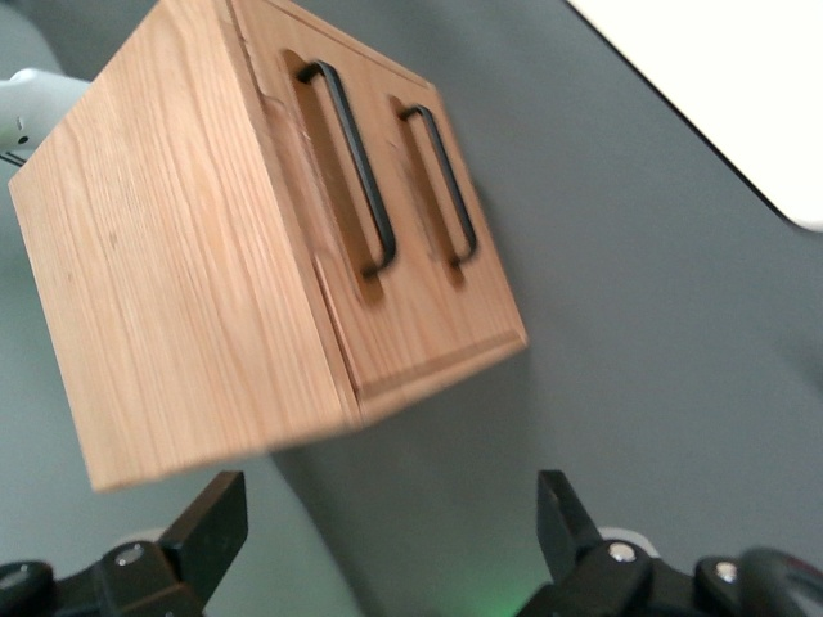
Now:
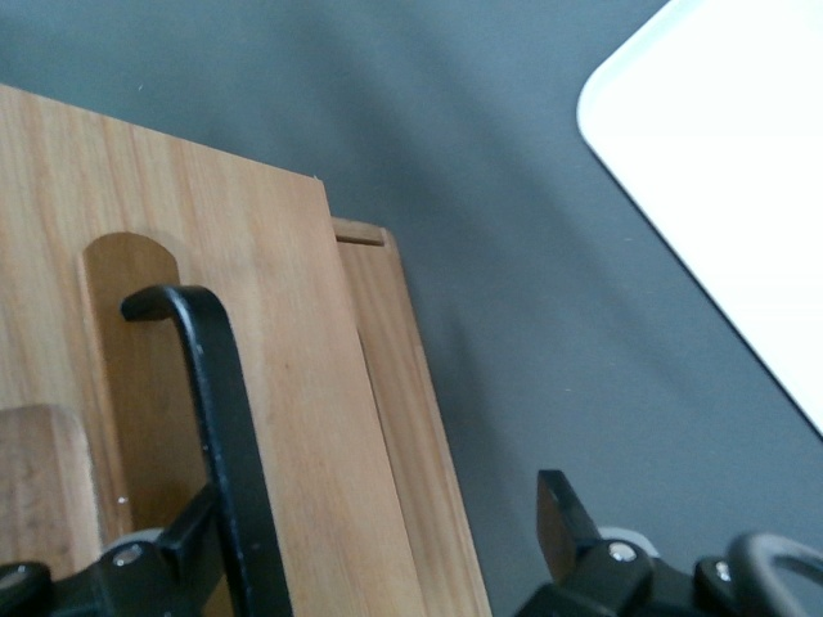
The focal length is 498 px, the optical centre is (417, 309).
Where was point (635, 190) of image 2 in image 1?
[598, 26]
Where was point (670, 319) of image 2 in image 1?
[624, 104]
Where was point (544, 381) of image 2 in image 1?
[548, 164]
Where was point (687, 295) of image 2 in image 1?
[633, 86]
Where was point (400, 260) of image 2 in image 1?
[445, 106]
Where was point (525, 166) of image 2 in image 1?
[526, 24]
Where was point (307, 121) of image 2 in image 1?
[368, 21]
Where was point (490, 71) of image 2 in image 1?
out of view
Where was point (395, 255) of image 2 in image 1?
[441, 101]
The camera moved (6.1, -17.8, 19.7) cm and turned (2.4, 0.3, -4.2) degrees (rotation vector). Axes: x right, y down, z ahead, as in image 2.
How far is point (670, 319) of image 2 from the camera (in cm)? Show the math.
Match in image 1: (624, 104)
Lens distortion: small
Corrected for the turn = (624, 104) rotated by (-2.4, -0.3, 4.2) degrees = (631, 144)
Parallax in y = 144 - 319 = -175 px
Pixels from centre = 144 - 309 = -165 px
Depth = (focal length · move down - pixels from centre · move ahead) / parallax = (498 · (-17.8) - (-165) · 19.7) / (-175) = (-8864.4 - (-3250.5)) / (-175) = -5613.9 / (-175) = 32.1 cm
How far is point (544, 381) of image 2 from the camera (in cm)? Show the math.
Match in image 1: (548, 164)
Lens distortion: small
Corrected for the turn = (548, 164) rotated by (-2.4, -0.3, 4.2) degrees = (553, 196)
Parallax in y = 196 - 381 = -185 px
Pixels from centre = 196 - 309 = -113 px
Depth = (focal length · move down - pixels from centre · move ahead) / parallax = (498 · (-17.8) - (-113) · 19.7) / (-185) = (-8864.4 - (-2226.1)) / (-185) = -6638.3 / (-185) = 35.9 cm
